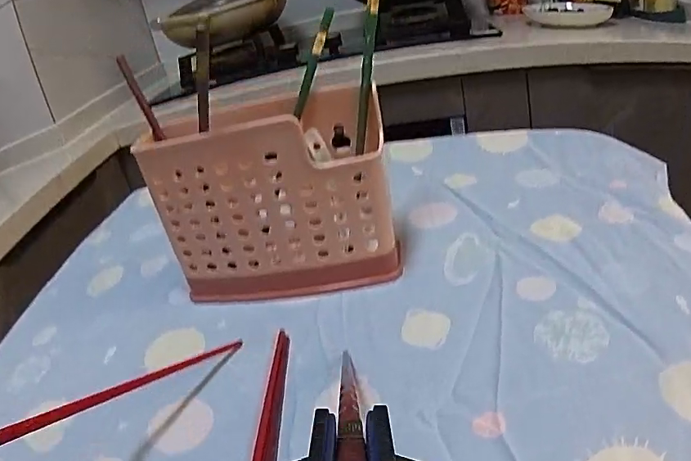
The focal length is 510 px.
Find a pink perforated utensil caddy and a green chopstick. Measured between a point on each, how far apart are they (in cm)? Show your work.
Pink perforated utensil caddy: at (261, 221), depth ≈ 36.9 cm
Green chopstick: at (307, 88), depth ≈ 36.0 cm
Difference across the image ≈ 10.7 cm
Depth difference = 36.9 - 36.0 = 0.9 cm
Distance = √(difference across the image² + depth difference²) = √(10.7² + 0.9²) = 10.7 cm
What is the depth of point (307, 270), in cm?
39.3
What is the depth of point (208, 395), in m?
0.332
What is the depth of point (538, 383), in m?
0.285
